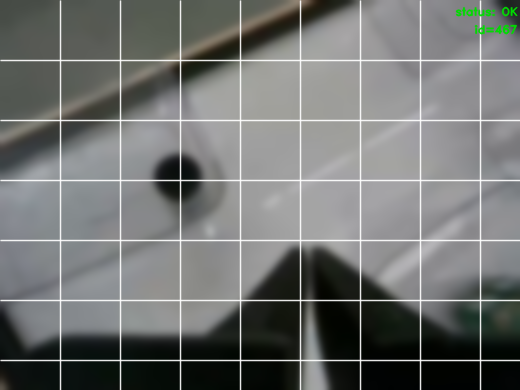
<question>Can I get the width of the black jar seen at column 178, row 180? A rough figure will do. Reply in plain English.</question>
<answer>About 0.04 m.</answer>
